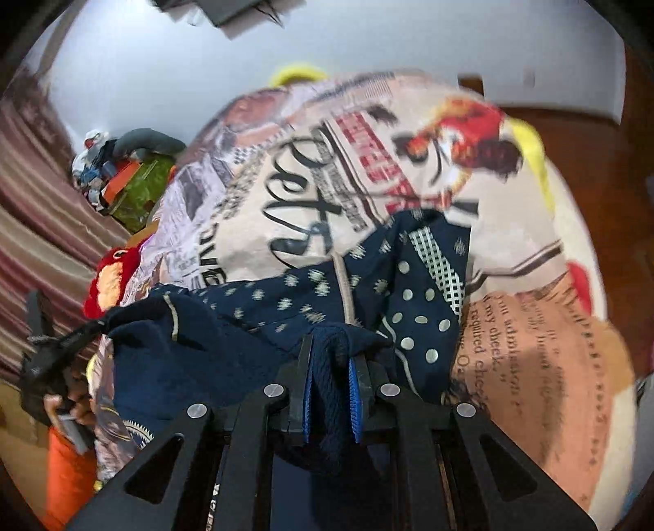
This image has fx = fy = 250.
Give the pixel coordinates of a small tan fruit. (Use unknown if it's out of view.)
unknown
